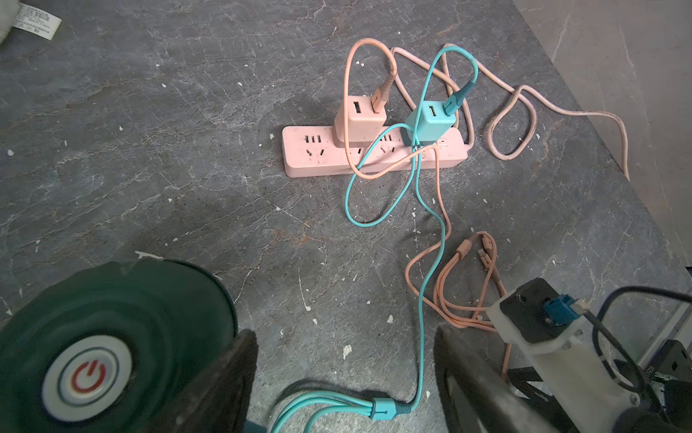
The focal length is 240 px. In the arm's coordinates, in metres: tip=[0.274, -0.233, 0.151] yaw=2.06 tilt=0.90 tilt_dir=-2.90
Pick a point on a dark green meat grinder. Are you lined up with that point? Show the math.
Dark green meat grinder: at (112, 337)
Where the gripper would land, going straight down: (300, 327)
Gap right in the image ~ -0.088 m
Gap up in the image ~ 0.003 m
Image right, in the arm's axes = (cos(yaw), sin(yaw)) = (cos(2.06), sin(2.06)) = (-0.470, 0.883)
Image up, in the arm's axes = (-sin(yaw), cos(yaw)) = (-0.883, -0.470)
Move = gap right * image right + gap up * image up = -0.088 * (-0.470, 0.883) + 0.003 * (-0.883, -0.470) = (0.039, -0.079) m
New position = tip + move = (0.274, -0.233) + (0.039, -0.079) = (0.313, -0.312) m
Length of the move = sqrt(0.039**2 + (-0.079)**2) = 0.088 m
Lined up (within 0.02 m)? 0.088 >= 0.02, so no
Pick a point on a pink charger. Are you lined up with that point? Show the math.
Pink charger: at (359, 120)
Where the gripper would land, going straight down: (300, 327)
Gap right in the image ~ 0.031 m
Gap up in the image ~ 0.161 m
Image right, in the arm's axes = (cos(yaw), sin(yaw)) = (cos(2.06), sin(2.06)) = (-0.470, 0.883)
Image up, in the arm's axes = (-sin(yaw), cos(yaw)) = (-0.883, -0.470)
Move = gap right * image right + gap up * image up = 0.031 * (-0.470, 0.883) + 0.161 * (-0.883, -0.470) = (-0.157, -0.048) m
New position = tip + move = (0.274, -0.233) + (-0.157, -0.048) = (0.117, -0.281) m
Length of the move = sqrt((-0.157)**2 + (-0.048)**2) = 0.164 m
Lined up (within 0.02 m)? 0.164 >= 0.02, so no
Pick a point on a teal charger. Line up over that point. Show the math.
Teal charger: at (431, 120)
Where the gripper would land, going straight down: (300, 327)
Gap right in the image ~ 0.108 m
Gap up in the image ~ 0.180 m
Image right, in the arm's axes = (cos(yaw), sin(yaw)) = (cos(2.06), sin(2.06)) = (-0.470, 0.883)
Image up, in the arm's axes = (-sin(yaw), cos(yaw)) = (-0.883, -0.470)
Move = gap right * image right + gap up * image up = 0.108 * (-0.470, 0.883) + 0.180 * (-0.883, -0.470) = (-0.210, 0.011) m
New position = tip + move = (0.274, -0.233) + (-0.210, 0.011) = (0.064, -0.222) m
Length of the move = sqrt((-0.210)**2 + 0.011**2) = 0.210 m
Lined up before the move (within 0.02 m)? 0.210 >= 0.02, so no
